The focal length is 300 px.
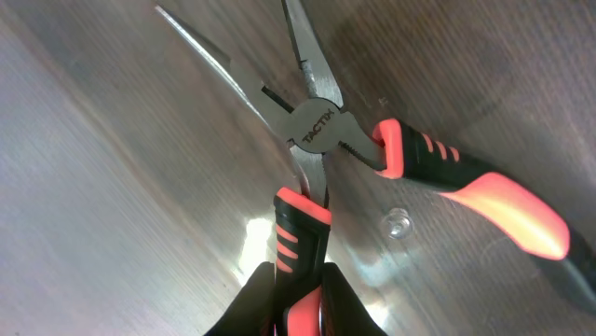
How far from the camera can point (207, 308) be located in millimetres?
160

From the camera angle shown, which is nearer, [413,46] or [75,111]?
[413,46]

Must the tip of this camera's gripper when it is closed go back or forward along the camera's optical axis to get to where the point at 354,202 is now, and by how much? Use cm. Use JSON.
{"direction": "forward", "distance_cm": 2.5}

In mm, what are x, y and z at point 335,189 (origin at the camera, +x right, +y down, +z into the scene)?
(16, 9, 120)

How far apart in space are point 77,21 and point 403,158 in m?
0.137

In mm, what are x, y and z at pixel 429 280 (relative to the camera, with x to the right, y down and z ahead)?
(56, 47, 124)

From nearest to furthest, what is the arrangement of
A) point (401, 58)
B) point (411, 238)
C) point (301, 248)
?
1. point (301, 248)
2. point (401, 58)
3. point (411, 238)

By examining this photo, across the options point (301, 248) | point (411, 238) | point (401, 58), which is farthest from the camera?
point (411, 238)

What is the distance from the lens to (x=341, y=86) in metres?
0.106

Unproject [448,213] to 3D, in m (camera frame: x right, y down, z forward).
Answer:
(0.058, 0.017, 0.113)

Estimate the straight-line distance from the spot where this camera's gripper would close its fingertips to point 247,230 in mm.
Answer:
48

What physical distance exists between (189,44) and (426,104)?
89 millimetres

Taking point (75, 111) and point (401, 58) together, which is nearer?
point (401, 58)

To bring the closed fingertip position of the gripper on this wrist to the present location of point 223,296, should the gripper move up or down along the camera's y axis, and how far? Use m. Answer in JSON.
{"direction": "down", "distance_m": 0.031}

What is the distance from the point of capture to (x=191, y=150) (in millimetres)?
130

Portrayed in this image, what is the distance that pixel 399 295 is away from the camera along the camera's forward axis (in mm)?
129

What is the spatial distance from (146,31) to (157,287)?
127 mm

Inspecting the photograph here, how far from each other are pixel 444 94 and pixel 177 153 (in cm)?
10.8

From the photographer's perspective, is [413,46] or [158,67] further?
[158,67]

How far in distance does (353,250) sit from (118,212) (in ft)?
0.383

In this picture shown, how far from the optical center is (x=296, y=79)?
110mm

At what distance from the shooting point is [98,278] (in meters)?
0.172

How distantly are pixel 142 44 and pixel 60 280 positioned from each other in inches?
6.11

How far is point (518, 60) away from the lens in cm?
9.2

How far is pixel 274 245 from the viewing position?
136mm

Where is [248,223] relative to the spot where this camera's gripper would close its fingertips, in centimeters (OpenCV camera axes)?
(-2.1, -1.0, 4.1)

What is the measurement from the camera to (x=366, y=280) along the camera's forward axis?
13.0 cm
